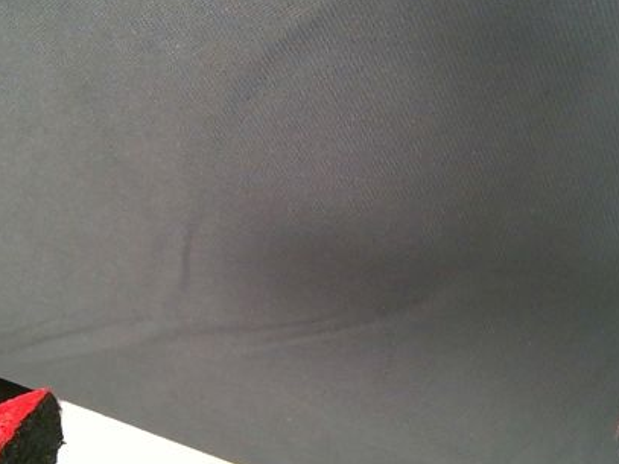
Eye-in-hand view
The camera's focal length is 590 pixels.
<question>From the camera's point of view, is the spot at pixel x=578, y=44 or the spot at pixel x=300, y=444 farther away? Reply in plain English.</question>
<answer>The spot at pixel x=300, y=444, by depth.</answer>
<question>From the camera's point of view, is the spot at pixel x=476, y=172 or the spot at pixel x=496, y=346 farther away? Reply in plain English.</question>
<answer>The spot at pixel x=496, y=346, by depth.</answer>
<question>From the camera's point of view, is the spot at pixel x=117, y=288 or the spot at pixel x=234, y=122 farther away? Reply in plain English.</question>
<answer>The spot at pixel x=117, y=288, by depth.</answer>
